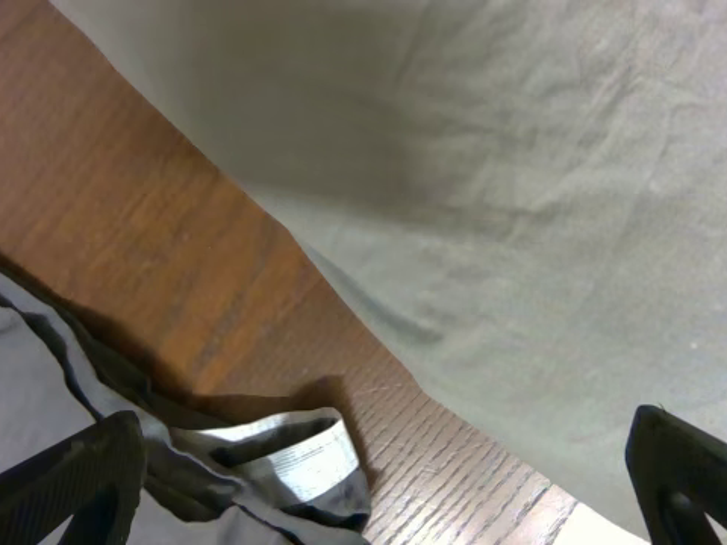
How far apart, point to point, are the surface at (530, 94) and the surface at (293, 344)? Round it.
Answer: 6 inches
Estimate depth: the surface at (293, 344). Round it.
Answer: 9 inches
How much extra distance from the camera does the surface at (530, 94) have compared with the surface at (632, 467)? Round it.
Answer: 3 inches
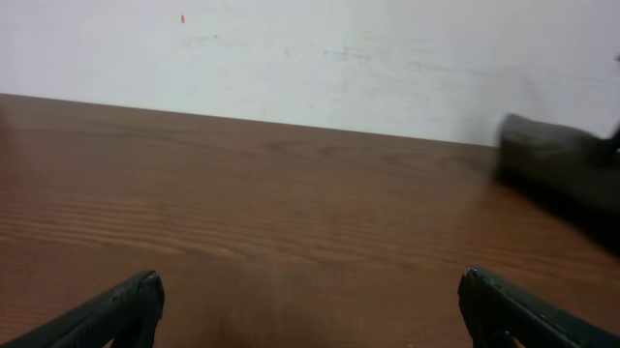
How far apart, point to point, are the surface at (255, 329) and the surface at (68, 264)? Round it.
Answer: 7 inches
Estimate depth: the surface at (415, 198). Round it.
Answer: 17 inches
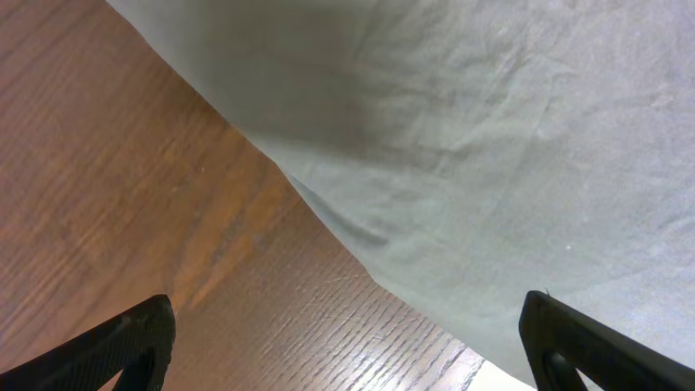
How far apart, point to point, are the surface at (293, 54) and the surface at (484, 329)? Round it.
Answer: 7 inches
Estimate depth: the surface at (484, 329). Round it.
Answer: 8 inches
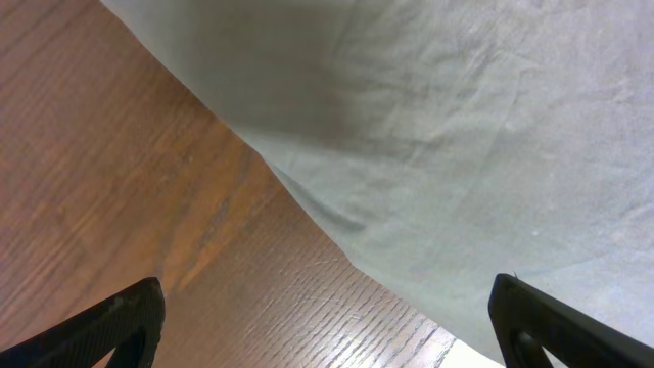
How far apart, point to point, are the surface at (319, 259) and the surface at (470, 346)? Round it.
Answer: 4 inches
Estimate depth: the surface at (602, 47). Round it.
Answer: 7 inches
